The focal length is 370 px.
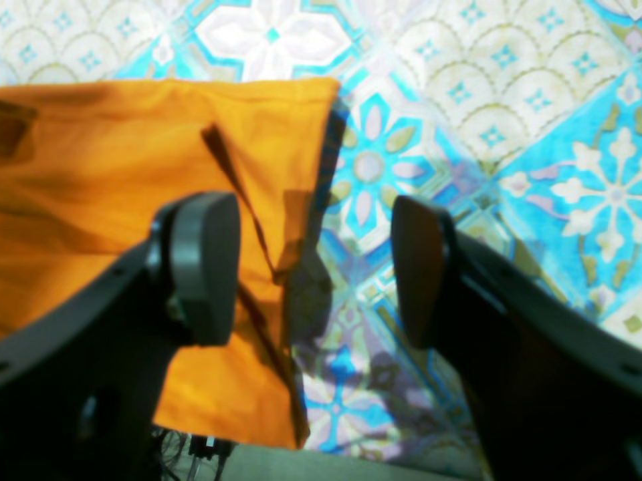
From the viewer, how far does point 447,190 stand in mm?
192

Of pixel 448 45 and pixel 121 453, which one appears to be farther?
pixel 448 45

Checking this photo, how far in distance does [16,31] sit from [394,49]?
0.725ft

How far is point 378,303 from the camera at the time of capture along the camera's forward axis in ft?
0.631

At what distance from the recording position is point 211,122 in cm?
18.2

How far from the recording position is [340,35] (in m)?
0.197

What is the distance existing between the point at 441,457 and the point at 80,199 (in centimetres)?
23.2

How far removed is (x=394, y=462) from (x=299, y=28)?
0.772 ft

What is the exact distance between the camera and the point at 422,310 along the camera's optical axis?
0.308 ft

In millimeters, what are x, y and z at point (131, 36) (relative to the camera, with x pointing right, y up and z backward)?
(-108, 116, -204)

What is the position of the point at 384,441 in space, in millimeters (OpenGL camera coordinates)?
(32, -104, -190)

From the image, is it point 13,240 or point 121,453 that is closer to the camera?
point 121,453

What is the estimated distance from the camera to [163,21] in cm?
20.3

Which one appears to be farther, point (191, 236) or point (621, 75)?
point (621, 75)

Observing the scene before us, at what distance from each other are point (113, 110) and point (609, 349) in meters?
0.228

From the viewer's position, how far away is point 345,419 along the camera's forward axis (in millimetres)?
191

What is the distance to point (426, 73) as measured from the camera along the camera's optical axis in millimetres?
194

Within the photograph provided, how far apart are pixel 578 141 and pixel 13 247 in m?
0.309

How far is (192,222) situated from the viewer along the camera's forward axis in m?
0.081

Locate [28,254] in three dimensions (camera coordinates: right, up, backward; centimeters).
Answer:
(-16.5, -0.8, -19.9)

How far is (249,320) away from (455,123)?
5.81 inches
